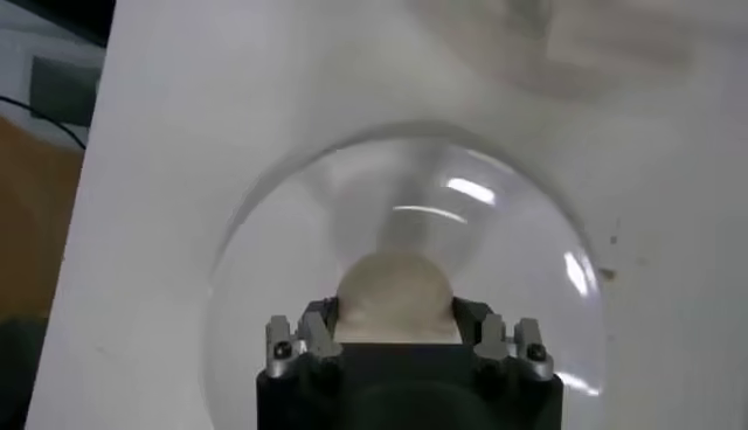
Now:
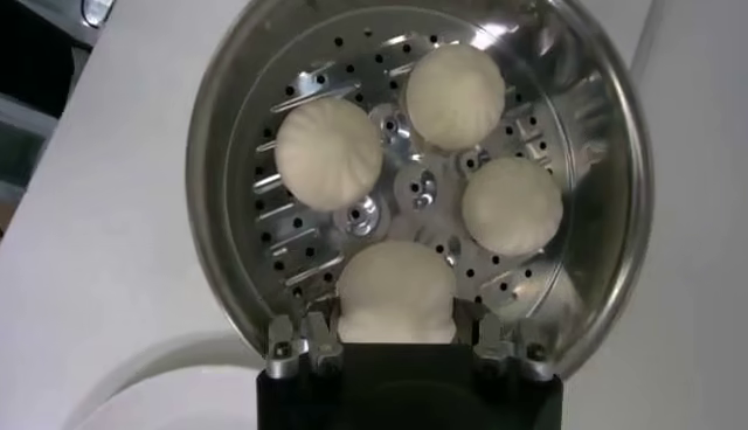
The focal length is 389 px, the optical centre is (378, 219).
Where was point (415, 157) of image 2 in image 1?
out of view
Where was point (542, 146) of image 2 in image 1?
out of view
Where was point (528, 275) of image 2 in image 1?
out of view
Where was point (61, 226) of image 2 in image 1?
[172, 17]
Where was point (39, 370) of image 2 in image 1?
[182, 189]
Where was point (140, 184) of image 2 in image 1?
out of view
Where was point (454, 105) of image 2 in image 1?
out of view
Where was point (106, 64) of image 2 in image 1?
out of view
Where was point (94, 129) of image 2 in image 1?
out of view
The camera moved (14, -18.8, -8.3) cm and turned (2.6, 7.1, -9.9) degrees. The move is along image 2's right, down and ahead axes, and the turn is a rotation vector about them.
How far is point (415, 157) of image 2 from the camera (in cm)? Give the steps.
Match in image 1: out of view, so can't triangulate
Depth ≈ 30.2 cm
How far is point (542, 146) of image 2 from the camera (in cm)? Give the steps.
Match in image 1: out of view, so can't triangulate
Depth ≈ 32.9 cm
